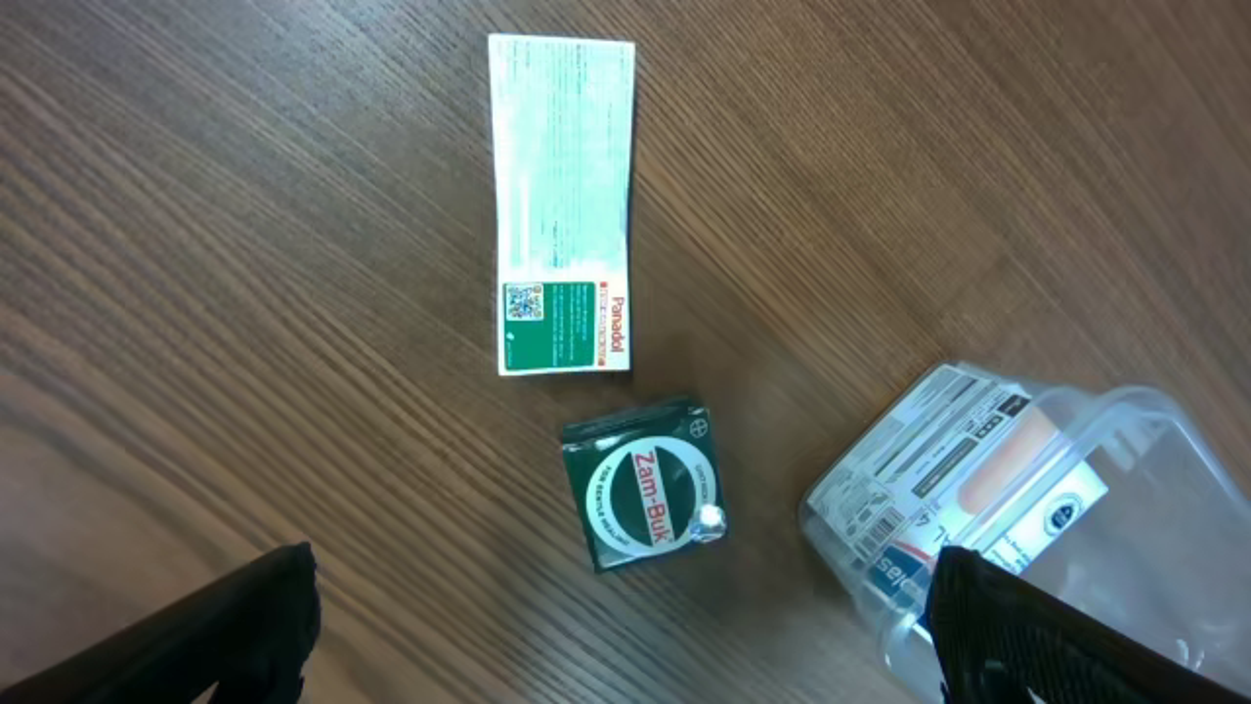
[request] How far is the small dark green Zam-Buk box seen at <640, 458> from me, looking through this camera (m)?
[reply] ~0.258 m.
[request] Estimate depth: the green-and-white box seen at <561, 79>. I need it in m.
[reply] ~0.219 m.
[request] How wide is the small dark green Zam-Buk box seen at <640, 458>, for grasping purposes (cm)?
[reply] ~6.1 cm.
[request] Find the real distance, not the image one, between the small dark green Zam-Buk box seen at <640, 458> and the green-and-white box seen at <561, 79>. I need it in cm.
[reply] ~14.6 cm.
